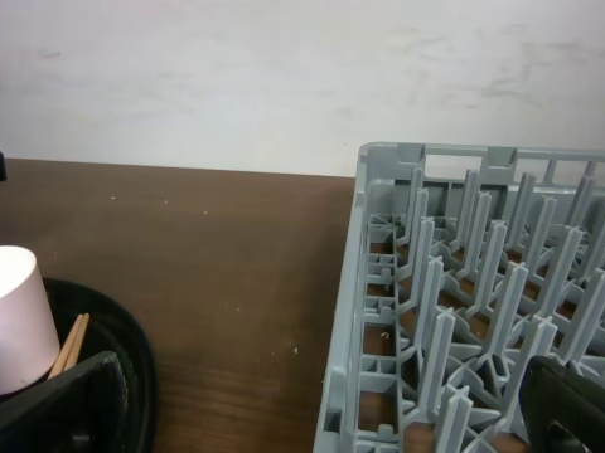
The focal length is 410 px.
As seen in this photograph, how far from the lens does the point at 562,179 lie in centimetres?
46.8

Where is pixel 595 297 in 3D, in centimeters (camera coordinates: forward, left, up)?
(25.5, -18.9, -4.6)

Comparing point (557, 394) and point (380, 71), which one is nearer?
point (557, 394)

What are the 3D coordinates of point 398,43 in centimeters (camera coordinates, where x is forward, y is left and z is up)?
(51.9, -12.4, 23.6)

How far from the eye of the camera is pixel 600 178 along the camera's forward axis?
457 millimetres

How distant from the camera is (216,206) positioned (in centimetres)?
54.6

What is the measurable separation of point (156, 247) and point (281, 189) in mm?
198

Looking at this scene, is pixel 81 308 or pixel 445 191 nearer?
pixel 81 308

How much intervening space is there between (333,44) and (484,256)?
0.358m

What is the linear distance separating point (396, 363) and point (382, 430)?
2.12 inches

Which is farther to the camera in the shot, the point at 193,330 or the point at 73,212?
the point at 73,212

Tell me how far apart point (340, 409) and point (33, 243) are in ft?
1.499

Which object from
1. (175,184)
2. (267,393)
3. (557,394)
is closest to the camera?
(557,394)

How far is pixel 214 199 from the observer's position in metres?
0.565

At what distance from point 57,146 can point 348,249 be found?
0.639 meters

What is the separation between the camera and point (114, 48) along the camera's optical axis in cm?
59.6

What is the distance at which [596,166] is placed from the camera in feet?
1.486

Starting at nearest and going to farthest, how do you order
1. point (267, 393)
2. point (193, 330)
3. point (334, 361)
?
point (334, 361)
point (267, 393)
point (193, 330)

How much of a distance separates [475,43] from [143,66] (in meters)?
0.460

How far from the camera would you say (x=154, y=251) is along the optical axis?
457mm

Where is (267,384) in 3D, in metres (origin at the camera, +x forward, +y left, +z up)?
(0.297, 0.025, -0.114)

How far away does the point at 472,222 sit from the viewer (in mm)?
401

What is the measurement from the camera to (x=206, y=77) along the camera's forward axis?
59.1cm
